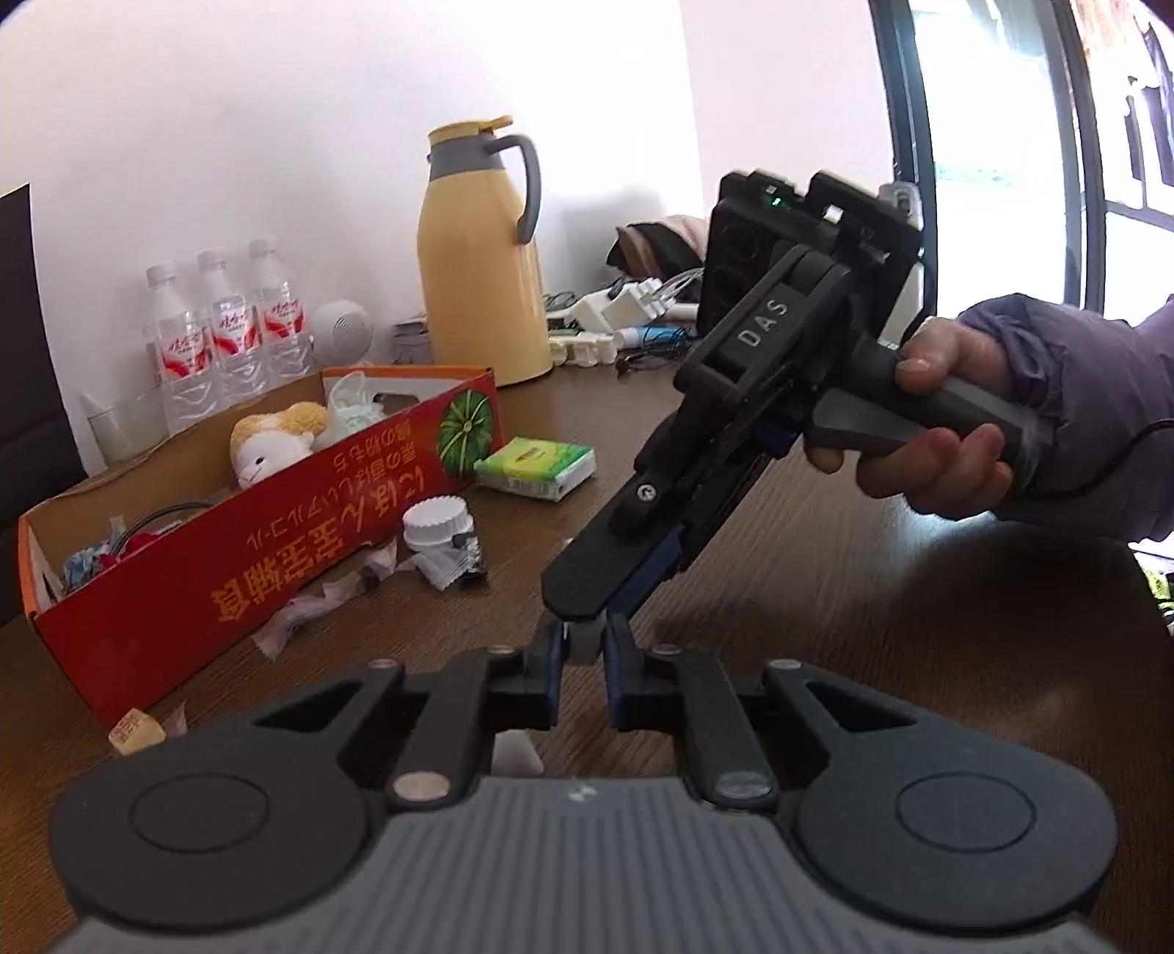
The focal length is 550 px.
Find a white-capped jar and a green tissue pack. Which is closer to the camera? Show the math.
White-capped jar: at (436, 522), depth ≈ 29.4 cm
Green tissue pack: at (535, 466), depth ≈ 34.3 cm
Compare the depths: 29.4 < 34.3
Answer: white-capped jar
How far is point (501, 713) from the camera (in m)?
0.094
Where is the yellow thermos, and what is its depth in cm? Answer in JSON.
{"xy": [480, 257], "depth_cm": 54.4}
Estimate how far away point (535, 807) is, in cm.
5.7
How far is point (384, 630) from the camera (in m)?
0.240
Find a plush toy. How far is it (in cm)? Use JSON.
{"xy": [271, 440], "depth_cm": 36.6}
